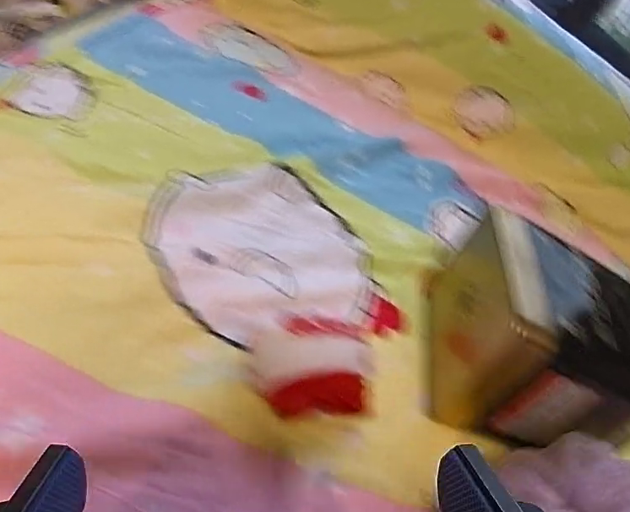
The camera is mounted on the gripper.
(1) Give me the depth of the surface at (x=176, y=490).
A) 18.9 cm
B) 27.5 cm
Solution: A) 18.9 cm
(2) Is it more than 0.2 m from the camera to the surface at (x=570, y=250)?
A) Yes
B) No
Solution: A) Yes
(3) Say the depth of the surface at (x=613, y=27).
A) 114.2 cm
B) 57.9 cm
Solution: A) 114.2 cm
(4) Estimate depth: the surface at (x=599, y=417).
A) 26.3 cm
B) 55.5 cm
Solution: A) 26.3 cm
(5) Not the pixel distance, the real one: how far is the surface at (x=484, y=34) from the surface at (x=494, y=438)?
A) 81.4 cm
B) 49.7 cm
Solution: B) 49.7 cm
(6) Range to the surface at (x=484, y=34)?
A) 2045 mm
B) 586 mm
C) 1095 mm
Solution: B) 586 mm
